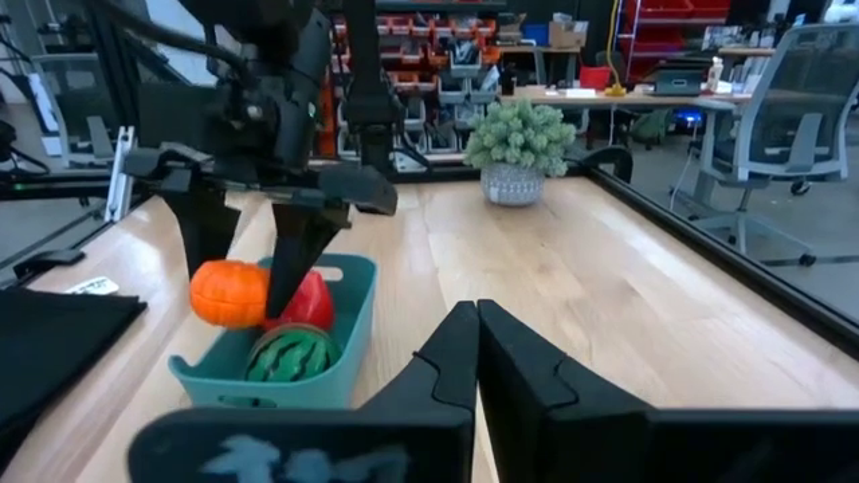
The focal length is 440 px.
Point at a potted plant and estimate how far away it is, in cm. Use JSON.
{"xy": [520, 140], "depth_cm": 56.1}
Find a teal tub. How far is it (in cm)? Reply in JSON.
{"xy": [212, 381], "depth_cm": 22.7}
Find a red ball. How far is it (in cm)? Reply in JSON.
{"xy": [309, 309], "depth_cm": 31.6}
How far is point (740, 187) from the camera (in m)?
1.985
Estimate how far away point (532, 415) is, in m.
0.062
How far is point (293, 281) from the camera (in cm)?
27.5
